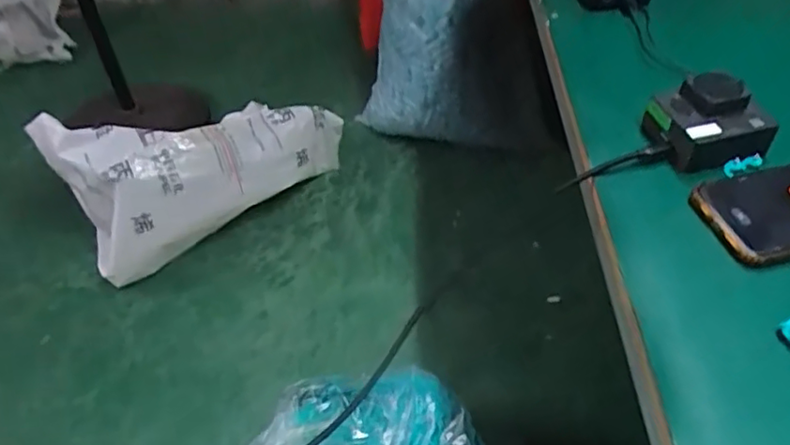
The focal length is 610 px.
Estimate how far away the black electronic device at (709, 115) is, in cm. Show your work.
Endpoints: (640, 125), (778, 125)
True span ≈ 11.4 cm
Span in the image = 778 - 640 = 138 px
Depth = focal length · true span / span in the image = 610 · 11.4 / 138 = 50.4 cm
